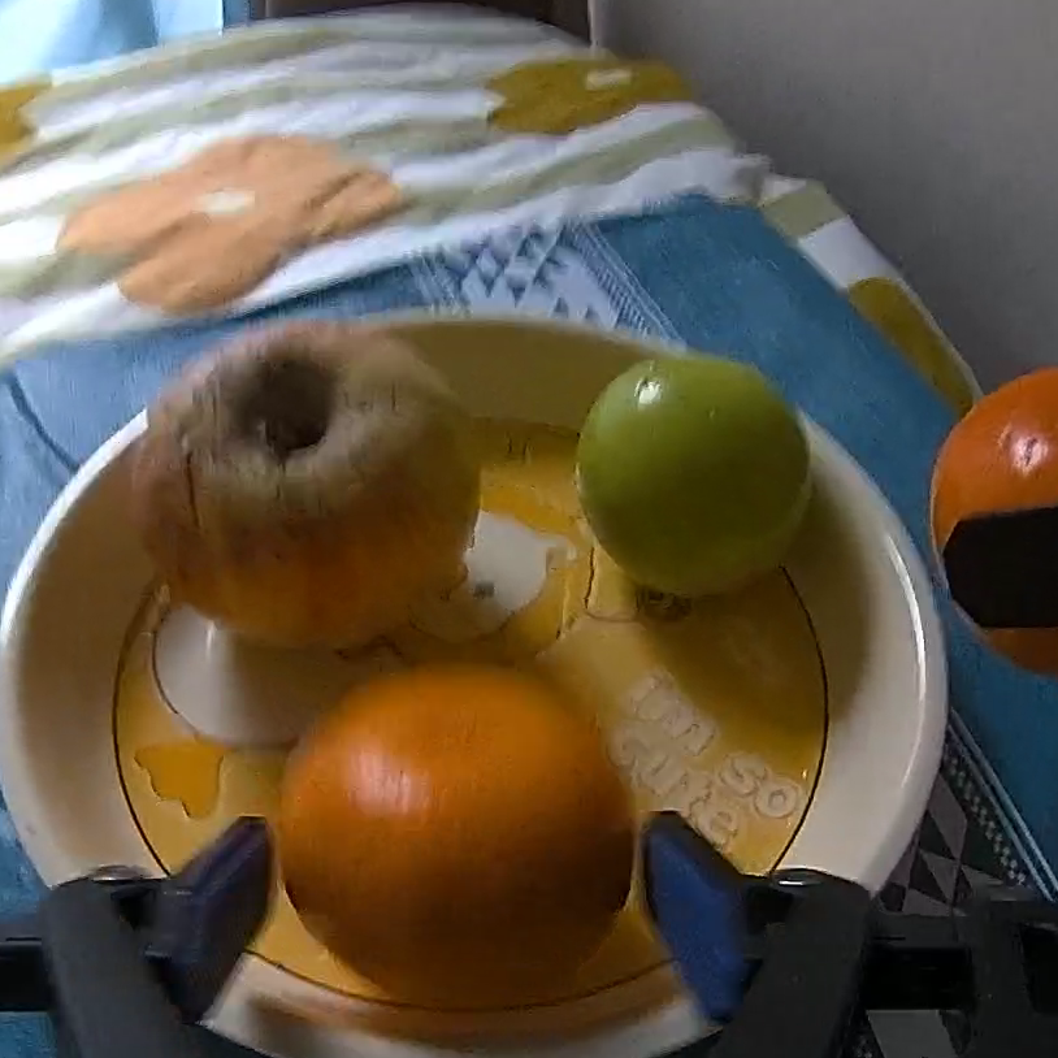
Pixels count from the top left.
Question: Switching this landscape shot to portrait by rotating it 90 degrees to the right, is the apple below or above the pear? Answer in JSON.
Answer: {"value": "below"}

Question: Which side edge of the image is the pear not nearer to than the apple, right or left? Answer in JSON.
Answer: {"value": "right"}

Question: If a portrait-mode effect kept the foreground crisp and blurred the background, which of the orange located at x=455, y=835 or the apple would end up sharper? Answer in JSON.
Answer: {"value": "the orange"}

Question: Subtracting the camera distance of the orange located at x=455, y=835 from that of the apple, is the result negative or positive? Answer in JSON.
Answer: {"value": "positive"}

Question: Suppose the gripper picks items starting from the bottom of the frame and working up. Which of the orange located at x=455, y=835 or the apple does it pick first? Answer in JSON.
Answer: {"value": "the orange"}

